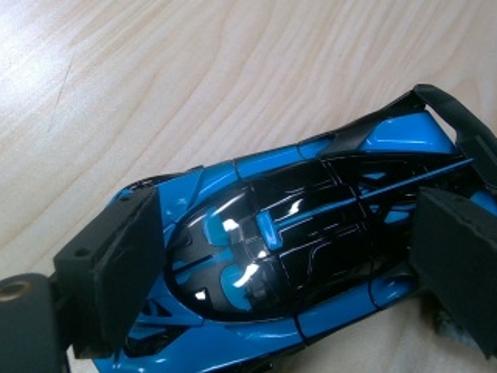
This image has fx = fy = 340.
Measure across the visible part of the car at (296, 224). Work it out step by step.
Actual span ~ 6.1 cm
Opposite edges: (271, 150), (333, 331)
Span in pixels = sqrt((333 - 271)**2 + (331 - 150)**2) = 191 px
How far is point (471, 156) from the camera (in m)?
0.117
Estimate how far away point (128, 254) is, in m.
0.073
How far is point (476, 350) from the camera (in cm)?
11.8
